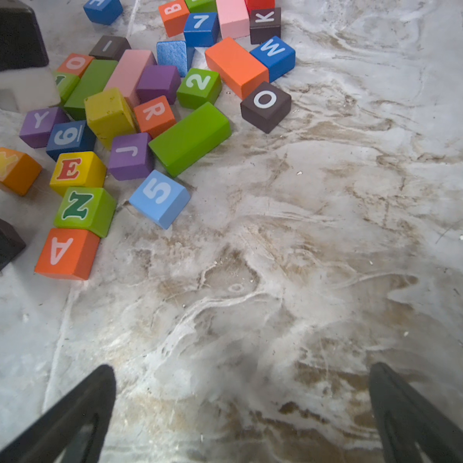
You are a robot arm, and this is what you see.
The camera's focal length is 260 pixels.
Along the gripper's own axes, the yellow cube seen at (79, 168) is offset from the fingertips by 0.12 metres left, 0.04 metres up and 0.13 metres forward.
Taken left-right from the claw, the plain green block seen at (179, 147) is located 0.05 metres left.
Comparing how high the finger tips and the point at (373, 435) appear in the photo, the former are higher.
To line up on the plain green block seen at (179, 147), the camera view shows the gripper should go up.
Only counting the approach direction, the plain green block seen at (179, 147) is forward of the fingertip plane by 0.14 metres.
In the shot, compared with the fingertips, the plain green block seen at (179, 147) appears higher.
